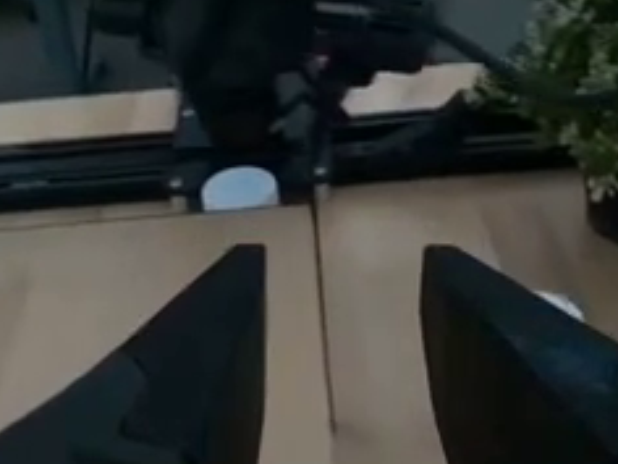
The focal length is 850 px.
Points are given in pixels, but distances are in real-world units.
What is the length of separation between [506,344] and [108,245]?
567 millimetres

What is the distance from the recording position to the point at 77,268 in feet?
1.973

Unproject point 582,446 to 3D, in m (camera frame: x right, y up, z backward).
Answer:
(0.021, -0.016, -0.067)

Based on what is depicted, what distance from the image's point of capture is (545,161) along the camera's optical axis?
660 millimetres

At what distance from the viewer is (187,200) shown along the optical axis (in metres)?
0.640

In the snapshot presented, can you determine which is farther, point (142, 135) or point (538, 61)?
point (142, 135)

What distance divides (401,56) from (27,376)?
0.971 feet

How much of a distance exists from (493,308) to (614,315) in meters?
0.478

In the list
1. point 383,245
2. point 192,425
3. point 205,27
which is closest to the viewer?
point 192,425

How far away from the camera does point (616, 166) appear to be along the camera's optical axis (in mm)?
475

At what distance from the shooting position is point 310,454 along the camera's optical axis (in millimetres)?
464

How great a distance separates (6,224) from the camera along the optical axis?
653 mm

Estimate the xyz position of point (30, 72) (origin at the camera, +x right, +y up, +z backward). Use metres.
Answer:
(-1.009, 0.578, -2.988)

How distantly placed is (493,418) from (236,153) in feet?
1.888

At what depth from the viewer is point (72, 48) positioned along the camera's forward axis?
2686 mm

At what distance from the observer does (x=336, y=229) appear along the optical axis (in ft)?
2.039

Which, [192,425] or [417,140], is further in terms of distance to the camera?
[417,140]

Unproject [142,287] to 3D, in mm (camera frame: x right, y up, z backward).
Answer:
(-114, -36, -581)

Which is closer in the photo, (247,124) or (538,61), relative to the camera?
(538,61)

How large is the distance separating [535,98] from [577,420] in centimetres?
45.1

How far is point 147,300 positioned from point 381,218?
0.180 metres

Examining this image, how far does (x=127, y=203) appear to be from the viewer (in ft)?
2.178

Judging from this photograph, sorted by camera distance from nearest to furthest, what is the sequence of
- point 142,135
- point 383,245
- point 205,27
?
point 205,27 → point 383,245 → point 142,135
